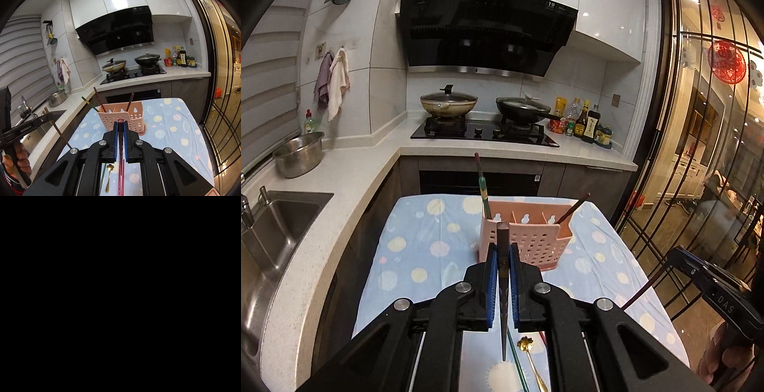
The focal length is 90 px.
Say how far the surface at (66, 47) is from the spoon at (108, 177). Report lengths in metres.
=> 1.17
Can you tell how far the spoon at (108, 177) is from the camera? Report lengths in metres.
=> 0.25
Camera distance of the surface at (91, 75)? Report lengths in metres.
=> 1.20
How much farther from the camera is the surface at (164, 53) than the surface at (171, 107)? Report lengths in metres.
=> 0.66
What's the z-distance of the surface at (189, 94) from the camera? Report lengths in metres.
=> 0.82
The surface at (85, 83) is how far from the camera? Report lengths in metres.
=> 1.05
